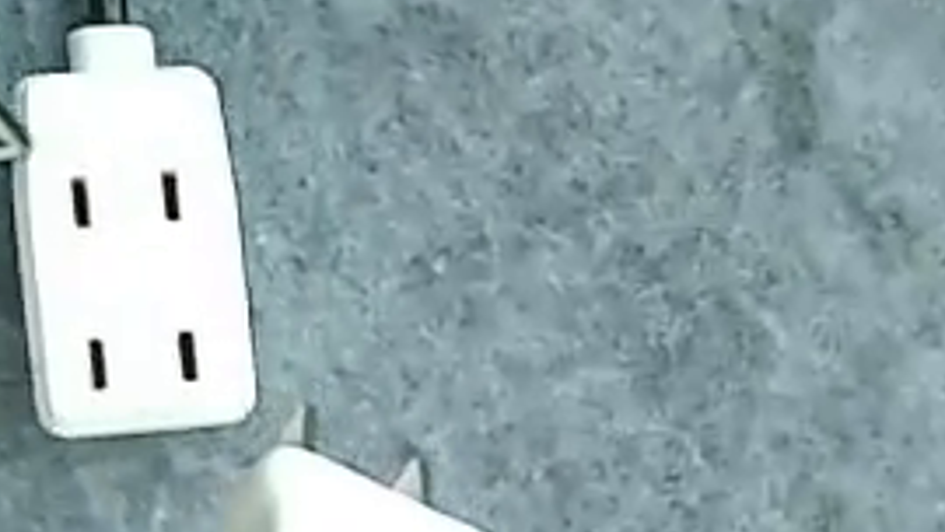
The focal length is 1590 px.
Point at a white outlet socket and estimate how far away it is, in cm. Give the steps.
Pixel: (134, 271)
Opposite edges: (103, 27), (151, 433)
Apparent span = sqrt((151 - 103)**2 + (433 - 27)**2) = 409 px
Actual span ~ 5.9 cm
Distance from the camera = focal length * actual span / apparent span = 1590 * 5.9 / 409 = 22.9 cm
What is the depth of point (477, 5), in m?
0.26
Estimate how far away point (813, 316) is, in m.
0.26
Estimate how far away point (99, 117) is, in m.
0.22
